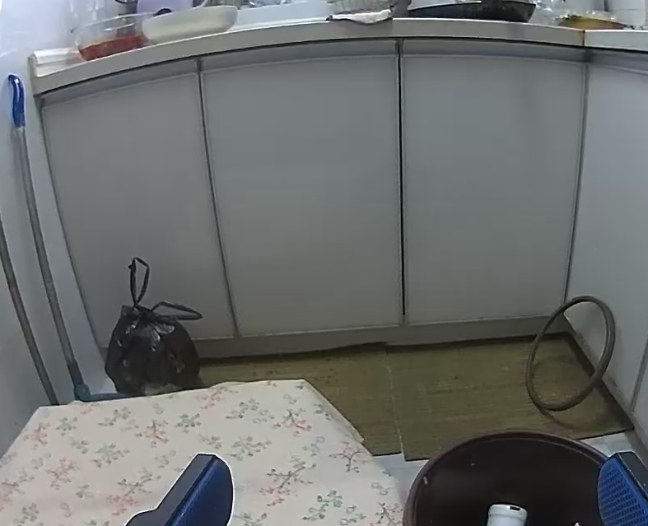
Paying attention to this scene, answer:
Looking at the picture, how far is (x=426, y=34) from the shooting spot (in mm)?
906

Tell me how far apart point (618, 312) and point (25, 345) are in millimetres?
1198

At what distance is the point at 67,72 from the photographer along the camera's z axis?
0.95 m

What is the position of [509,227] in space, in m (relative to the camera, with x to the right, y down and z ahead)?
(0.408, -0.084, 1.075)

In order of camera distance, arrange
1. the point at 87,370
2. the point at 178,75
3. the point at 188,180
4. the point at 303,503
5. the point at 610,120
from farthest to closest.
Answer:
1. the point at 87,370
2. the point at 188,180
3. the point at 178,75
4. the point at 610,120
5. the point at 303,503

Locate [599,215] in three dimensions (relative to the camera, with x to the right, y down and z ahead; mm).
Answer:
(560, -111, 936)

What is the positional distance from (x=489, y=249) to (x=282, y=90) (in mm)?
568

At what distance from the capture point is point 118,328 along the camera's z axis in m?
1.02

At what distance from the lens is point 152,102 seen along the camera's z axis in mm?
990

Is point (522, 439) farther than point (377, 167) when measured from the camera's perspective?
No

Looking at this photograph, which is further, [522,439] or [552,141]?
[552,141]

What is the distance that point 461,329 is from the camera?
1186 millimetres

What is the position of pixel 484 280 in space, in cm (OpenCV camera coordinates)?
(36.8, 3.7, 112.9)

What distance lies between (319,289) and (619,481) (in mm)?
1065

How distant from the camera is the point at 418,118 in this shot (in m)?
0.99

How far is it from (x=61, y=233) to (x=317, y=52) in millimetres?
710

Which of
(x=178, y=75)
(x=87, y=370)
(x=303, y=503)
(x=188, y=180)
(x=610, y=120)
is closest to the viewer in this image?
(x=303, y=503)

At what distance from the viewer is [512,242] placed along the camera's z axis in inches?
42.86

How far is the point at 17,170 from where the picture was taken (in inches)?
35.64

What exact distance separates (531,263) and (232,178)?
27.38 inches

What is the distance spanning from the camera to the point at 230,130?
101.2cm

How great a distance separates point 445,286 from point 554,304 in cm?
28.5

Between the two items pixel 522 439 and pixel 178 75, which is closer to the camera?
pixel 522 439
